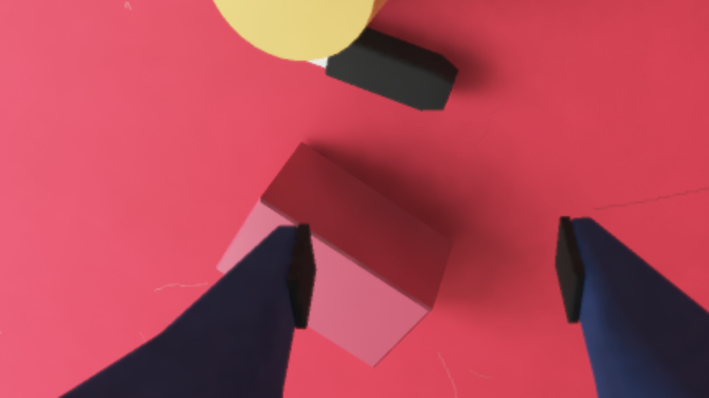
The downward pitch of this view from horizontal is 50°.
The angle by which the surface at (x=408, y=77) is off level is 0°.
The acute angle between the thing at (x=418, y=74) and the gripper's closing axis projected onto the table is 18°.
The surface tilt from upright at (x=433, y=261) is 0°.
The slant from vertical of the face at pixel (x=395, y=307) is 90°.
